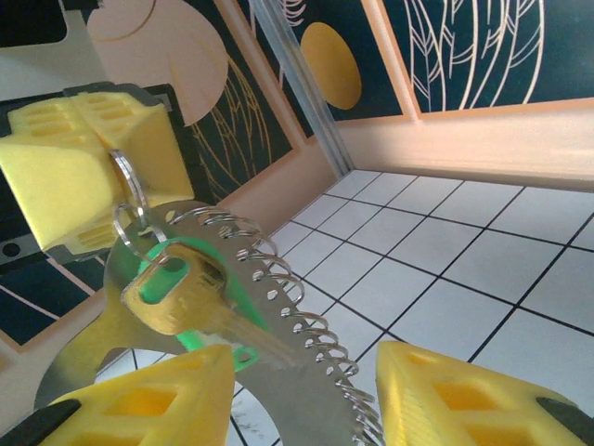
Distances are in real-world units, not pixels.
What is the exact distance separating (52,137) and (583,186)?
23.07 inches

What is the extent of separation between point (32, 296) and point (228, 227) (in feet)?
2.34

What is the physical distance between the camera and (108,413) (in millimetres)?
62

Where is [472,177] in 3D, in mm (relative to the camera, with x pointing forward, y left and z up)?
(621, -300, 85)

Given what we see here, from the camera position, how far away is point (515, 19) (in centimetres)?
42.6

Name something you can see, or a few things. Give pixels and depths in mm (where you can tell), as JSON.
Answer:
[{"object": "flat metal plate", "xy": [110, 288]}, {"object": "keys", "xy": [189, 303], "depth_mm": 110}, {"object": "wire coil", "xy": [287, 278]}]

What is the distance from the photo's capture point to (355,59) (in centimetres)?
67.1

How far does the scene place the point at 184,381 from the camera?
0.233 ft

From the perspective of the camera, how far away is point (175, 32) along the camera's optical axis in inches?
27.03

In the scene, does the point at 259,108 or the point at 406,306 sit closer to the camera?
the point at 406,306

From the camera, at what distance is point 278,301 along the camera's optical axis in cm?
12.1

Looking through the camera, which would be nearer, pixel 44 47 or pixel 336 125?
pixel 44 47

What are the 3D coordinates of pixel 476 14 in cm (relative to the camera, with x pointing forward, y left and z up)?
(45.6, -22.6, 26.7)

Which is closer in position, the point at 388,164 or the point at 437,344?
the point at 437,344

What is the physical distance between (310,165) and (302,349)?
0.77m

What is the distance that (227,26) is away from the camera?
728 mm

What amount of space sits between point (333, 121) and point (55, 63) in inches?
29.16

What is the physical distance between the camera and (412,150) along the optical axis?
70.0cm
